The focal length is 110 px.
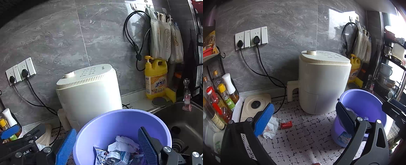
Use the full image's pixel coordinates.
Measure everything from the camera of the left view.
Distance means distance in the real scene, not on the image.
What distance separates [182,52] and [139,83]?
1.088ft

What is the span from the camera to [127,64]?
1.779ft

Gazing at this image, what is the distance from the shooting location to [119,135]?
0.279 metres

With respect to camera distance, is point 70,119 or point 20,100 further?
point 20,100

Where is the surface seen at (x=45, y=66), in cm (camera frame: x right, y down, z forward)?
(-26.2, -8.3, 45.4)

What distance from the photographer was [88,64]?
0.502 metres

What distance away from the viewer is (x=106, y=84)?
11.46 inches

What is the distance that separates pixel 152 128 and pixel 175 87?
1.672ft

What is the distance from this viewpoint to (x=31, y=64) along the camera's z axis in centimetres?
42.4

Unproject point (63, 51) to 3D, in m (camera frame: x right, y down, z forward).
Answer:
(-0.175, -0.147, 0.458)

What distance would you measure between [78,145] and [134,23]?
22.67 inches

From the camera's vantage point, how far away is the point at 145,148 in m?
0.079

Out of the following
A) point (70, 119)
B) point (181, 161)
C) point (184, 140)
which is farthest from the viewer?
point (184, 140)

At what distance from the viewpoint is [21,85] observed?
441mm

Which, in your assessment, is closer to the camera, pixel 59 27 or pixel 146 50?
pixel 59 27

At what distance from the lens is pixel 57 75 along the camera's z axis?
0.480 m

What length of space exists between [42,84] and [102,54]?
0.321 metres
